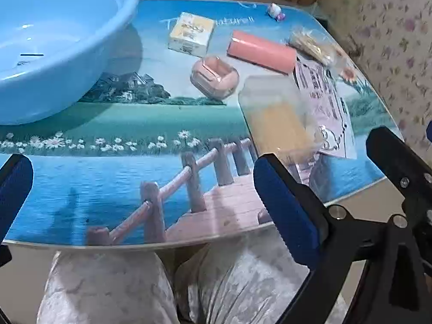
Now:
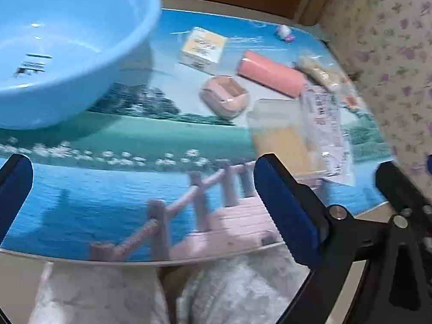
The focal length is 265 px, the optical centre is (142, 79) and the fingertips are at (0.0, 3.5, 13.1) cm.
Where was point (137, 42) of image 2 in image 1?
[117, 26]
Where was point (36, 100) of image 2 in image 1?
[26, 91]
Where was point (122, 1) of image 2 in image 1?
out of view
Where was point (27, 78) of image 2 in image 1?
[17, 70]
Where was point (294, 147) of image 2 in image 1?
[289, 123]
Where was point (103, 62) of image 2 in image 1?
[85, 47]
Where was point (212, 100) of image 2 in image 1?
[202, 81]
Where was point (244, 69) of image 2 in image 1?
[233, 49]
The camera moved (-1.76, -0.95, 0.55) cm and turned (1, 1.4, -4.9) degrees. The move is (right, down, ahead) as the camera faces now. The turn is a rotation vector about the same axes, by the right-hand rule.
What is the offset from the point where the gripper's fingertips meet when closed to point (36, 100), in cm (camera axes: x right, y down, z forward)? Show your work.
Same point in image 1: (26, 91)
Lens distortion: too large to triangulate
Depth by eye ≈ 16.5 cm
Right of the camera ≈ -7.0 cm
Down from the camera ≈ 1.4 cm
From the fingertips = (right, down, depth) - fingertips = (-7.0, 1.4, 16.5) - (0.0, 3.5, 13.1) = (-7.0, -2.1, 3.4) cm
Between the fingers? no
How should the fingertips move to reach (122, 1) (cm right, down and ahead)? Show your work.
Same point in image 1: out of view, so can't triangulate
Depth by eye ≈ 28.6 cm
Right of the camera ≈ -2.3 cm
Down from the camera ≈ -8.7 cm
From the fingertips = (right, down, depth) - fingertips = (-2.3, -8.7, 28.6) - (0.0, 3.5, 13.1) = (-2.3, -12.2, 15.5) cm
Between the fingers? no
